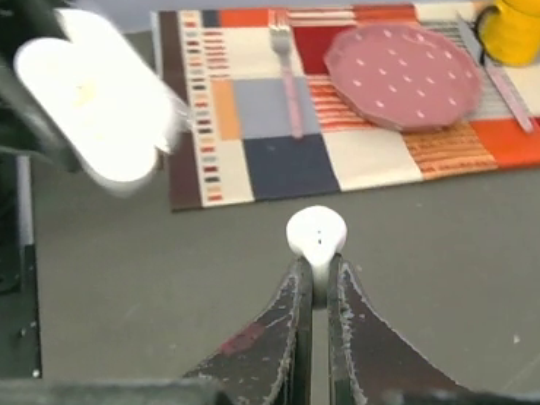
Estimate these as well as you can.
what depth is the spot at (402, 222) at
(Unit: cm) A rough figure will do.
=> ~58 centimetres
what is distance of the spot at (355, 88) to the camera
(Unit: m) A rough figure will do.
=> ~0.69 metres
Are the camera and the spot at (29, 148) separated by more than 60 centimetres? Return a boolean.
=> False
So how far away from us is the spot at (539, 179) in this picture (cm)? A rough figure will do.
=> ~63 centimetres
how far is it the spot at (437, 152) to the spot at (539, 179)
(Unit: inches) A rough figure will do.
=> ~5 inches
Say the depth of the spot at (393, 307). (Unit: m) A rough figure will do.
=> ~0.53 metres
